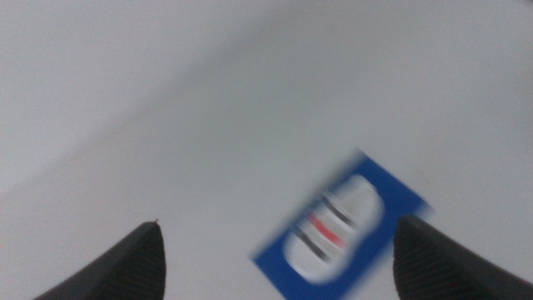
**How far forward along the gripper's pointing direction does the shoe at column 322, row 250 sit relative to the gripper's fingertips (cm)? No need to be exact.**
25 centimeters

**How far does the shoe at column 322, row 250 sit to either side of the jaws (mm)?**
right by 59 millimeters

